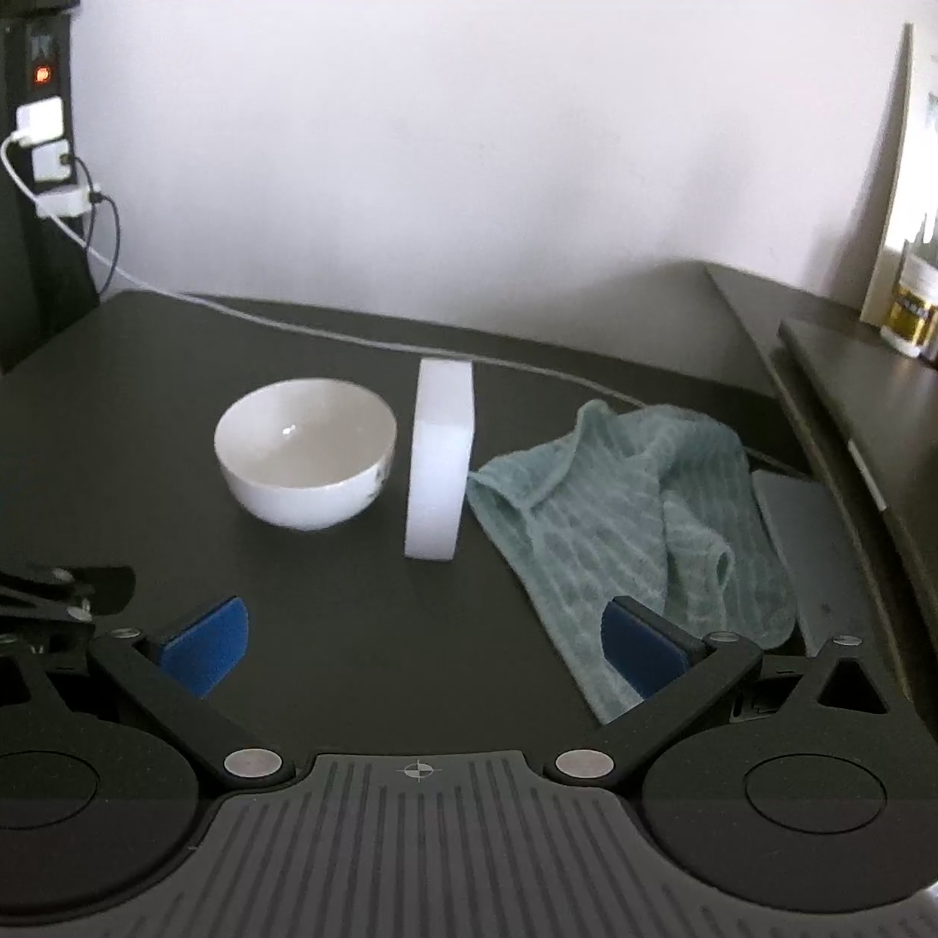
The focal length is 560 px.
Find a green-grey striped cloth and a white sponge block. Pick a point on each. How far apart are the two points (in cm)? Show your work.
Green-grey striped cloth: pixel (632, 518), depth ≈ 36.4 cm
White sponge block: pixel (440, 458), depth ≈ 30.5 cm
Offset in the image plane ≈ 13.9 cm
Depth offset = 36.4 − 30.5 = 5.9 cm
Total distance = √(offset in the image plane² + depth offset²) = √(13.9² + 5.9²) = 15.1 cm
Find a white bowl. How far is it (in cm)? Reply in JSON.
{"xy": [306, 452], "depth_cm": 40.3}
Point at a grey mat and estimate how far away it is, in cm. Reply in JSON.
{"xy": [805, 556], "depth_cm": 35.7}
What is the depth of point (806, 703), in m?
0.06
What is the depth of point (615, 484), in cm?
39.2
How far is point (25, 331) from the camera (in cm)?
65.6
